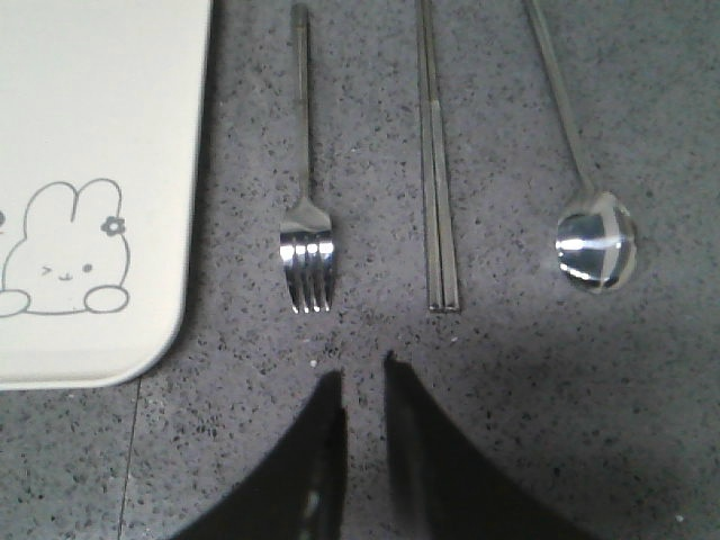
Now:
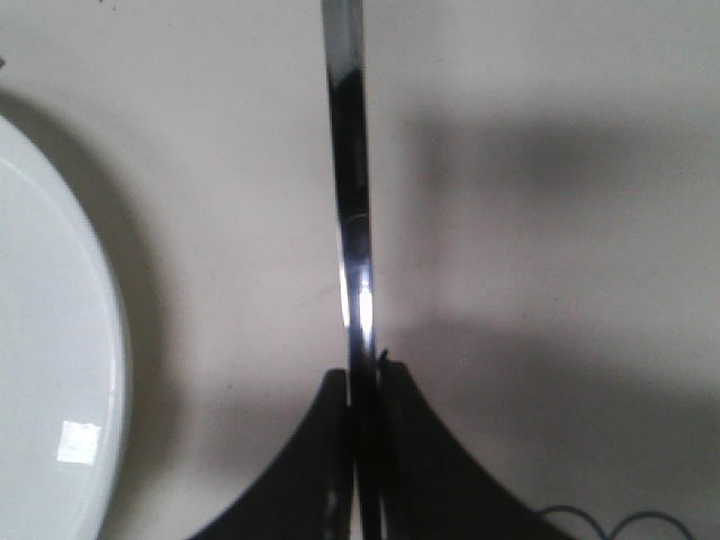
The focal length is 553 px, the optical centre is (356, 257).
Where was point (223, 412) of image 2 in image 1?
out of view
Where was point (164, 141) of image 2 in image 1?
out of view
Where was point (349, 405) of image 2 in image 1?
on the gripper
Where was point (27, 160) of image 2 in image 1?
out of view
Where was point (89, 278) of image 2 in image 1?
out of view
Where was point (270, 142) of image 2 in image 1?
out of view
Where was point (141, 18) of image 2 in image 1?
out of view
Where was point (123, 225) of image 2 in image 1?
out of view
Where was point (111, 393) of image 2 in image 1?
out of view
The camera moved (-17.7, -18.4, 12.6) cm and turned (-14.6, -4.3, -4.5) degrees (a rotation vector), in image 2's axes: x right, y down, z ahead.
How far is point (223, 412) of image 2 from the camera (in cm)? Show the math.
Same point in image 1: out of view, so can't triangulate
Depth ≈ 15.2 cm
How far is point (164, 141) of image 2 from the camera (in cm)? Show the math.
Same point in image 1: out of view, so can't triangulate
Depth ≈ 16.3 cm
